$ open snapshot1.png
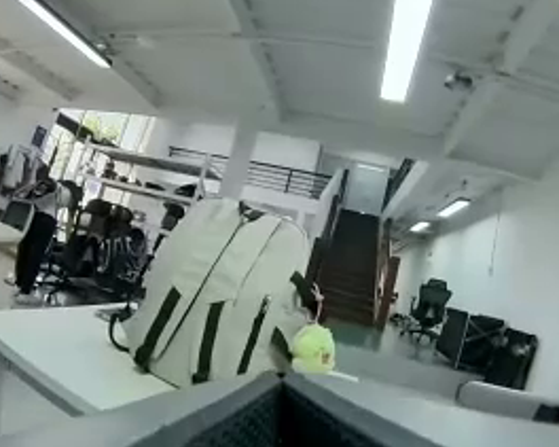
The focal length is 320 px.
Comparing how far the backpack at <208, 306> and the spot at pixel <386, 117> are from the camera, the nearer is the backpack at <208, 306>.
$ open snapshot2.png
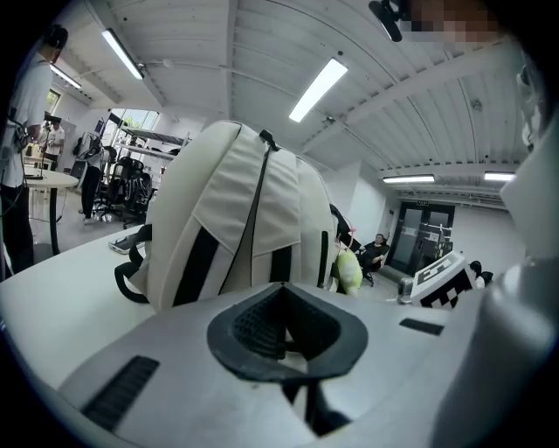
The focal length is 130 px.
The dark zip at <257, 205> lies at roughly 0.17 m from the camera.
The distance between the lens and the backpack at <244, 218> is 0.16 m.
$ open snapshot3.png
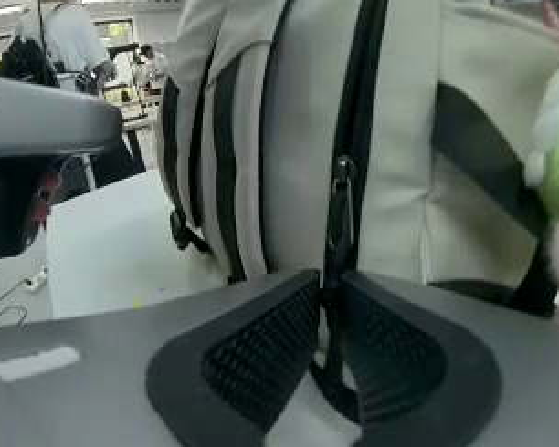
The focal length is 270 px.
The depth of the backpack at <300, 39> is 0.11 m.
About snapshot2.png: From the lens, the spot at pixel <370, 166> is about 3.09 m away.
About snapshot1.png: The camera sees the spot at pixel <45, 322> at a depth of 0.62 m.
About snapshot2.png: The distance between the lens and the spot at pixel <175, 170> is 0.15 m.
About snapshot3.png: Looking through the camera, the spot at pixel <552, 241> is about 0.06 m away.
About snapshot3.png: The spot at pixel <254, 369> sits 0.08 m from the camera.
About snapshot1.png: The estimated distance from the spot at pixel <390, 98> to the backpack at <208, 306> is 2.36 m.
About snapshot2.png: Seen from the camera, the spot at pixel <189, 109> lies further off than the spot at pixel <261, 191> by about 2.06 m.
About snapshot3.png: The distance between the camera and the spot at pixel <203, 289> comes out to 0.26 m.
